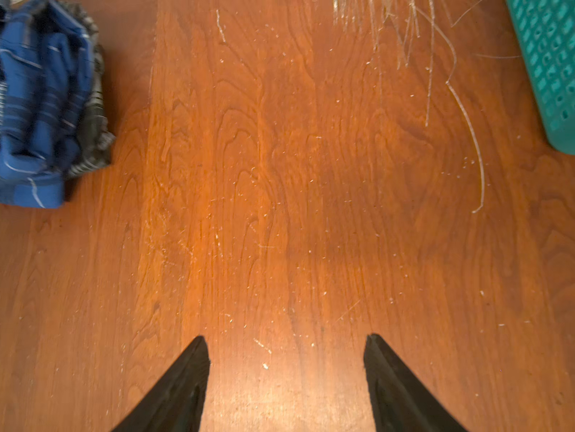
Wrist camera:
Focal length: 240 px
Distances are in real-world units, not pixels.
distance between point column 338, row 98 and point column 209, row 61:
16.6 centimeters
depth reading for point column 367, row 255:
20.5 centimeters
point column 553, row 53 camera range:
15.5 centimeters
depth at point column 209, row 61:
28.8 centimeters
which nearer point column 564, row 133 vs point column 221, row 169:
point column 564, row 133
